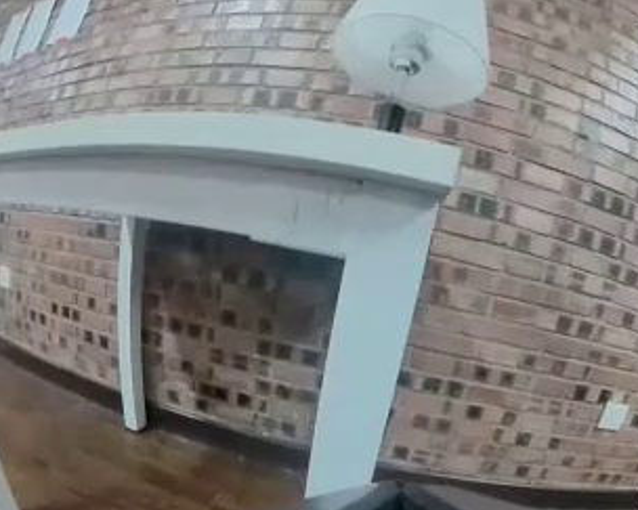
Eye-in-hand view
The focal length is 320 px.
[request] Kindly provide the distance between the point at 523,133 and the point at 347,150. [inches] Number only.
[reply] 30.5
[request] The point at 620,255 is how far from the point at 584,129? [inches] Number only.
[reply] 14.3
[request] Say the depth of the point at 152,301. [inches] Number only.
[reply] 37.1
[request] Depth of the point at 523,133 from the viewer? [inches] Number only.
[reply] 27.9
[request] Which one is less deep in the scene, the point at 347,150 or the point at 584,129?
[reply] point at 347,150
[request] Which of these two is further from the camera: the point at 418,91, the point at 620,255?
[reply] point at 620,255
[request] the camera and the point at 385,416 more than 10 in apart?
[reply] No.
[request] What's the as-the-crow-flies distance from the point at 152,301 to the point at 385,416? [inches] Number only.
[reply] 36.6
